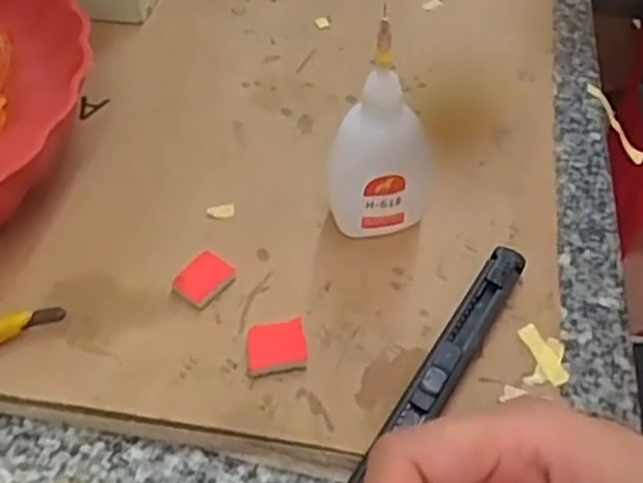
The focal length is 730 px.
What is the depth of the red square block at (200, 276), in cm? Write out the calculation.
Edges: (184, 298), (224, 258)
Actual span ≈ 2.4 cm
Span in pixels = √((224 − 184)² + (298 − 258)²) = 57 px
Depth = focal length × actual span / span in pixels = 730 × 2.4 / 57 = 30.7 cm
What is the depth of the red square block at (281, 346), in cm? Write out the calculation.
Edges: (246, 353), (307, 342)
Actual span ≈ 2.4 cm
Span in pixels = √((307 − 246)² + (353 − 342)²) = 62 px
Depth = focal length × actual span / span in pixels = 730 × 2.4 / 62 = 28.3 cm
